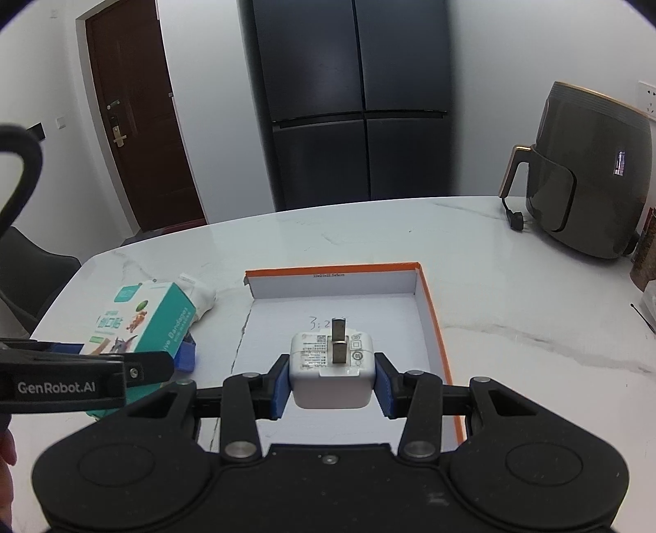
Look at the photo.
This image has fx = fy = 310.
**Question:** The point at 309,117 is how far from the camera?
**Answer:** roughly 117.5 centimetres

**Question:** What's the depth to the point at 286,236?
**Answer:** roughly 56.5 centimetres

**Question:** farther from camera: the point at 259,237 or the point at 436,43?
**Answer:** the point at 436,43

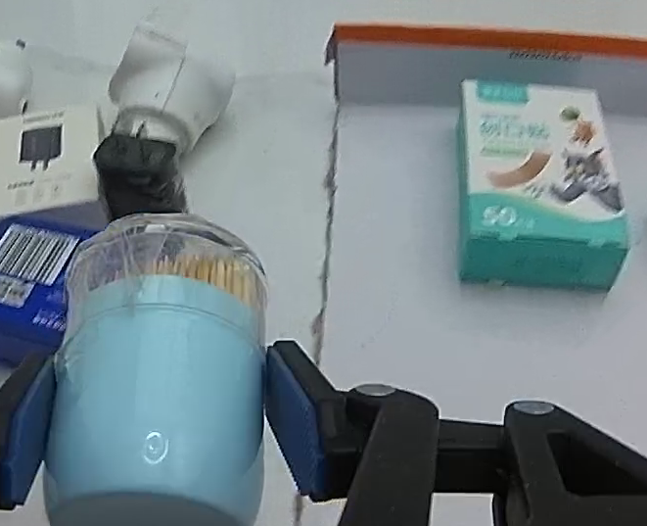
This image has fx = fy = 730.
**Question:** The point at 627,97 is how far from the camera?
**Answer:** roughly 37.0 centimetres

**Question:** What's the depth to the point at 184,162?
**Answer:** roughly 36.7 centimetres

**Question:** farther from camera: the point at 516,163 or the point at 22,63?
**Answer:** the point at 22,63

